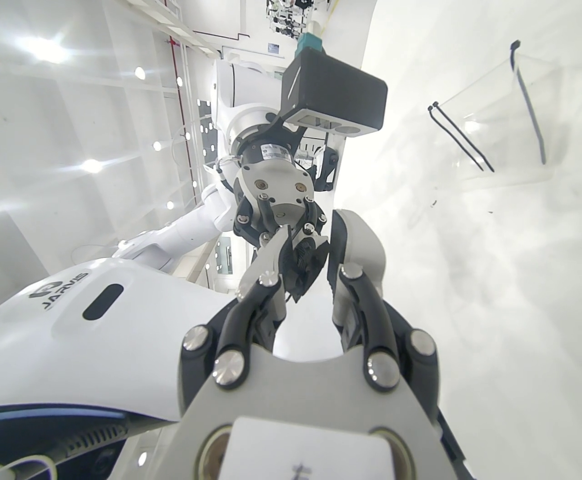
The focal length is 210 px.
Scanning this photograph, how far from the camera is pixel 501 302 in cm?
18.4

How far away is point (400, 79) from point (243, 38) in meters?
7.115

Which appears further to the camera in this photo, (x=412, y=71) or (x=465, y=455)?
(x=412, y=71)

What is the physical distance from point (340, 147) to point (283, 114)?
10.428ft

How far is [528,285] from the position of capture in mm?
166

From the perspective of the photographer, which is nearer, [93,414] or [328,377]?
[328,377]

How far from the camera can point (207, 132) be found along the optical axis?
6435mm

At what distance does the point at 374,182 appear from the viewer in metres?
0.446

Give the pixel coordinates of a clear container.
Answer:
(499, 117)

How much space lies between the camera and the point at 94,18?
364.8 cm

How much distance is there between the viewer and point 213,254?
6112 millimetres

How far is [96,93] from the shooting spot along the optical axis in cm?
383.3

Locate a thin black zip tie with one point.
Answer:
(457, 136)

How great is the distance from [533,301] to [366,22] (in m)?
3.274

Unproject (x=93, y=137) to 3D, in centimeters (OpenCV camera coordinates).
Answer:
(-410.7, -166.3, 386.6)

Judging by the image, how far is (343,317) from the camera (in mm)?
89

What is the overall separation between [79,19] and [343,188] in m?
6.016

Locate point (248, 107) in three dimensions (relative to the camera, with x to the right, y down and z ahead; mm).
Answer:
(-63, -123, 211)
